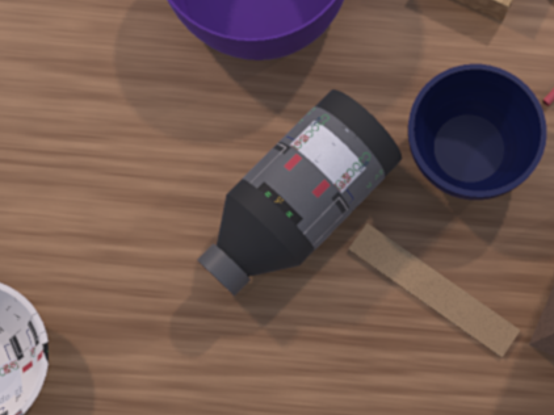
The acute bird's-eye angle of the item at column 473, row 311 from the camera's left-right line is 37°.
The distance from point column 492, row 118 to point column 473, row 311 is 0.121 metres.
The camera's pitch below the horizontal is 76°.
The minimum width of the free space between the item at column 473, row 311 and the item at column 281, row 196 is 0.016 metres.
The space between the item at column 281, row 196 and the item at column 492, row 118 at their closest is 0.006 metres.
